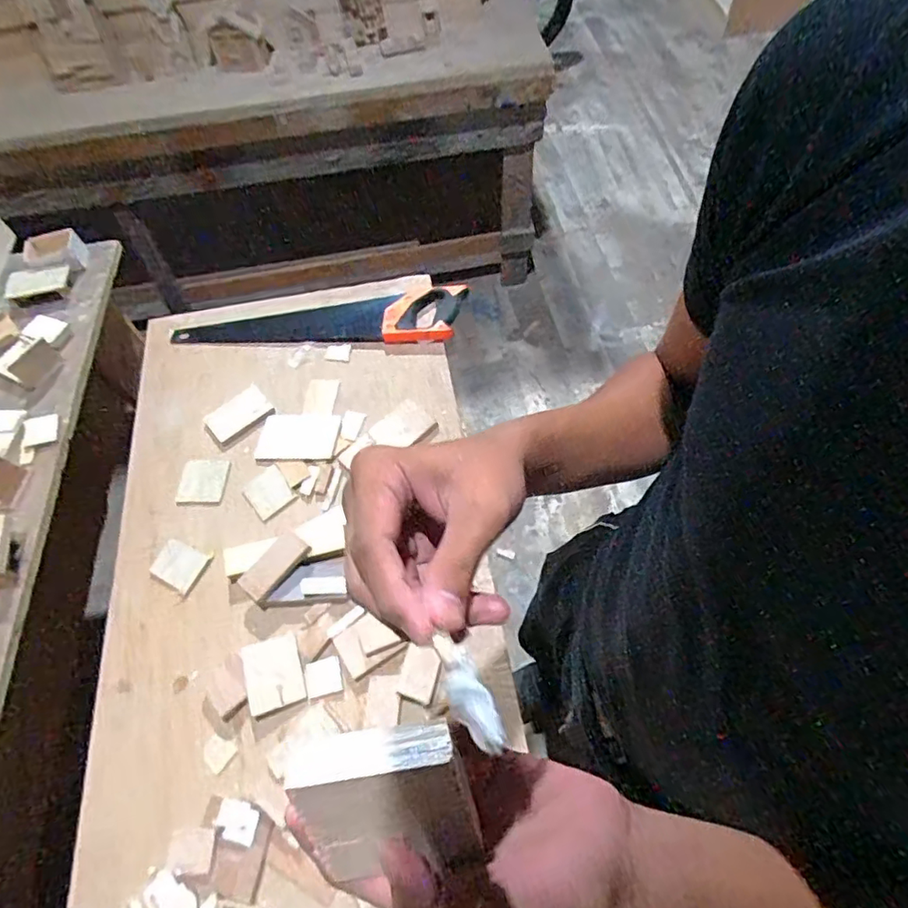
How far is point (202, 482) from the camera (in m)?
0.85
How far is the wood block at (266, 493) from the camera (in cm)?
83.8
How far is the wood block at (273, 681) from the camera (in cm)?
69.6
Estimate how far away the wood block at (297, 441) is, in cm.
85.2
